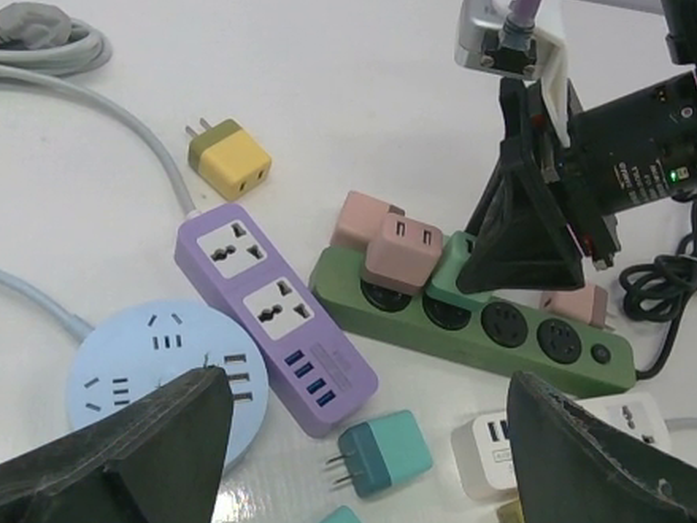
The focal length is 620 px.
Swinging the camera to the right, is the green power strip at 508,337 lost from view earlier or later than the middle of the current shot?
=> Later.
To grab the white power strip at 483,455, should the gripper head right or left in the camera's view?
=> Right.
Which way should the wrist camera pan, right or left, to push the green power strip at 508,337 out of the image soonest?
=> Left.
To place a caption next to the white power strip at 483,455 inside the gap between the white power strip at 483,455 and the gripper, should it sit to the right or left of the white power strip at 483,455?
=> Left.
